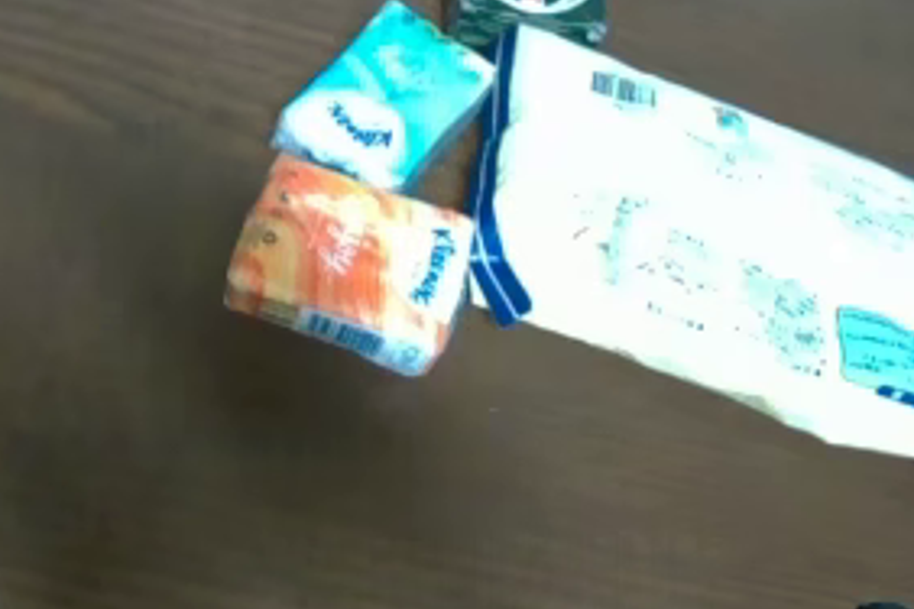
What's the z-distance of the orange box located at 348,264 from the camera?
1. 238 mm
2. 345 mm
2.

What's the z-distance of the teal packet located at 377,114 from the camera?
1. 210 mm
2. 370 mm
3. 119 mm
2.

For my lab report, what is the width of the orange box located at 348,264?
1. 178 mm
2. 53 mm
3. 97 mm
2.

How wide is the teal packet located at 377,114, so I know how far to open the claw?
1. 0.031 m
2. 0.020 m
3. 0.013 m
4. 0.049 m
4.

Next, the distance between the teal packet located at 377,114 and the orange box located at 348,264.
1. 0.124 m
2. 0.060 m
2.

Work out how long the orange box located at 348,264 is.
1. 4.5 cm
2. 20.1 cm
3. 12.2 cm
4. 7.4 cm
4.

